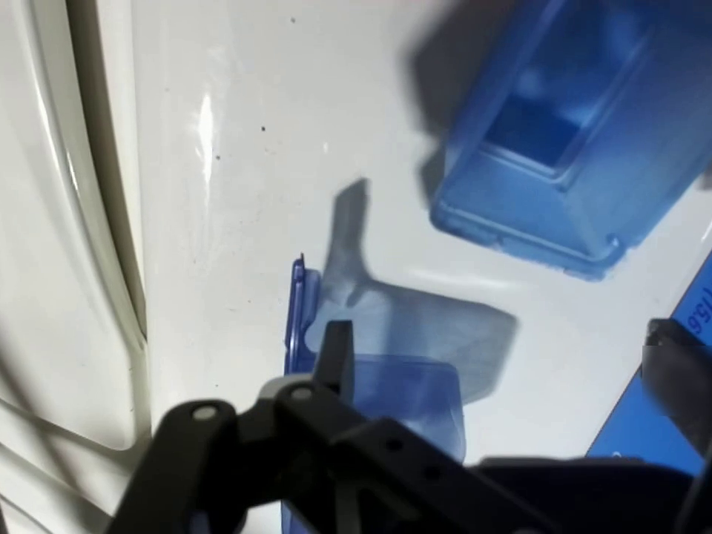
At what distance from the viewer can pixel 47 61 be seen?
0.181 metres

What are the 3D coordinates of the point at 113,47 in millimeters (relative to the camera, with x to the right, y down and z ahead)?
(-78, -71, 184)

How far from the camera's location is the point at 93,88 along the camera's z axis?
0.198 m

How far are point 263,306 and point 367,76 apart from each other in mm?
104

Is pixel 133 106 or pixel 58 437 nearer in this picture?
pixel 133 106

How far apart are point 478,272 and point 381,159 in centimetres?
6.5

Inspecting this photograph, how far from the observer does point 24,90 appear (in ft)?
0.622

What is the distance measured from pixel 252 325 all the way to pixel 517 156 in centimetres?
12.8

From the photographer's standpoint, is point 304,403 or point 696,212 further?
point 696,212

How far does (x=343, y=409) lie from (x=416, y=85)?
0.107 m

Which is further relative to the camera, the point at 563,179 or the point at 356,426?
the point at 563,179

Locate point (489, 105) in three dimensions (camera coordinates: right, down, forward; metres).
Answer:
(0.041, -0.050, 0.165)

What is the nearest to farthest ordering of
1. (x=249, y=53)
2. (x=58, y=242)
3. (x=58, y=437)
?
(x=249, y=53), (x=58, y=242), (x=58, y=437)

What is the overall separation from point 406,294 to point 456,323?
0.030 meters

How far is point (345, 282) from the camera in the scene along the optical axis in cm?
22.2

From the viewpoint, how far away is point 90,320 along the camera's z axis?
253mm

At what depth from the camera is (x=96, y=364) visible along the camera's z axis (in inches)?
10.73

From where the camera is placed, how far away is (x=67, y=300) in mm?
251

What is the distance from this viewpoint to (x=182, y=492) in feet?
0.291

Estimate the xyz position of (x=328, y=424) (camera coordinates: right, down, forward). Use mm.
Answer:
(-5, 30, 104)

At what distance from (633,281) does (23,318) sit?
28.4 cm

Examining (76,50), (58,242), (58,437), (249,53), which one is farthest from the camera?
(58,437)

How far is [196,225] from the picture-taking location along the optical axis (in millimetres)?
206
